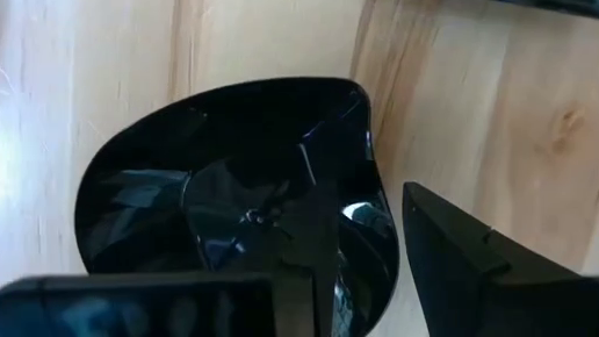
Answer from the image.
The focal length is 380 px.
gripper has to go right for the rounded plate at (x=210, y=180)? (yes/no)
no
